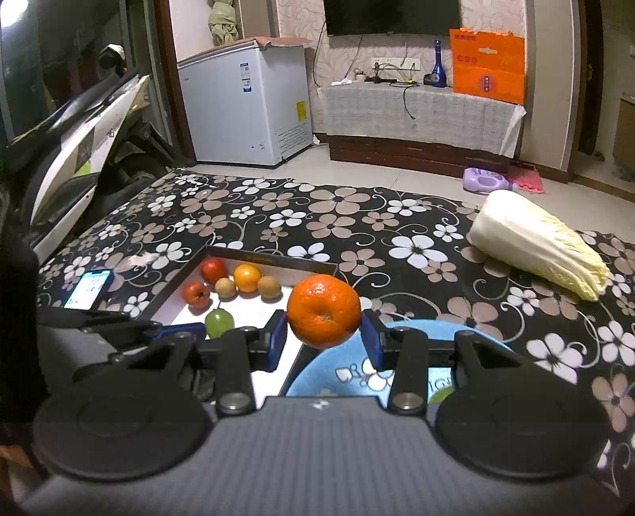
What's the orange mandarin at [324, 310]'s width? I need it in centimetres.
Around 3.8 cm across.
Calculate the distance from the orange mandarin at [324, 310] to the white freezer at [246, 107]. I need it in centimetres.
Just about 188.2 cm.
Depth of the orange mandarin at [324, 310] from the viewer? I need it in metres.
The camera is 0.138 m from the orange mandarin at [324, 310].
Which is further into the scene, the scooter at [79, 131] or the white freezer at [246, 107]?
The white freezer is more distant.
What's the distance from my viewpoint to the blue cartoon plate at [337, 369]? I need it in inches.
Roughly 8.7 in from the viewpoint.
